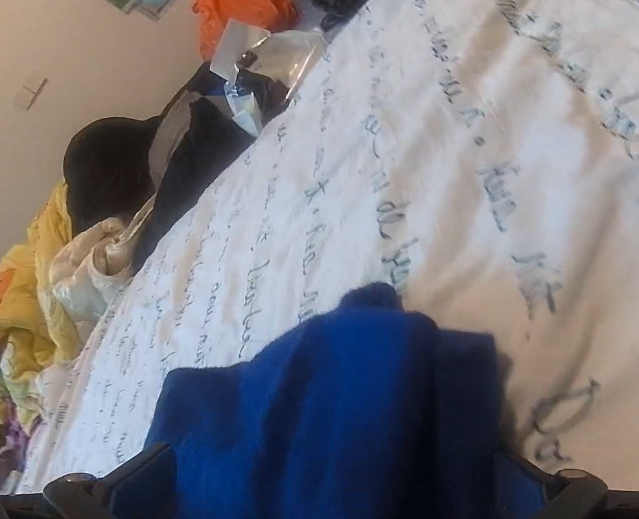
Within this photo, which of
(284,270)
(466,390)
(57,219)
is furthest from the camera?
(57,219)

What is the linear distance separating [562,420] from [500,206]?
99 mm

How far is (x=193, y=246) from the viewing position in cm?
55.4

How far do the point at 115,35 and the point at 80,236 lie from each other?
145.1 cm

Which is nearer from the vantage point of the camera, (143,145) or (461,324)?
(461,324)

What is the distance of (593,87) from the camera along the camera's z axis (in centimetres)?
18.4

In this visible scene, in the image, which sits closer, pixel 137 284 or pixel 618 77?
pixel 618 77

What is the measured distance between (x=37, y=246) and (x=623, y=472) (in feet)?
3.663

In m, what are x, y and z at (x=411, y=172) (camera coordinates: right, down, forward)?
(0.050, -0.048, 0.259)

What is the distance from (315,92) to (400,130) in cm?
24.4

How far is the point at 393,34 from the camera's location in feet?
1.398

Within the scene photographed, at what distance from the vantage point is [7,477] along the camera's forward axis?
3.133 ft

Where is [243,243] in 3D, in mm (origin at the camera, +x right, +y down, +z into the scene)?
(-64, -15, 411)

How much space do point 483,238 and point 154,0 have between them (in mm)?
2195

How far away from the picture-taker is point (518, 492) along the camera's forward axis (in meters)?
0.091

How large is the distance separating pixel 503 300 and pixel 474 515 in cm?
8.3

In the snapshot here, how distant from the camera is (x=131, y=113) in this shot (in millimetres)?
1993

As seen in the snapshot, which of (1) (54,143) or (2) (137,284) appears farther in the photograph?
(1) (54,143)

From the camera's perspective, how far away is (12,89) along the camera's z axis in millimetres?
1779

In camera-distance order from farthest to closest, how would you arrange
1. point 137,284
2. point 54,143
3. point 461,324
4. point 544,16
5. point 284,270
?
1. point 54,143
2. point 137,284
3. point 284,270
4. point 544,16
5. point 461,324

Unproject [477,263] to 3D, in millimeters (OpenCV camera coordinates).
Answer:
(62, 0, 185)

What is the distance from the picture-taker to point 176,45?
1.956 meters

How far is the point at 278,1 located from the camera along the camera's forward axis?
124.1cm
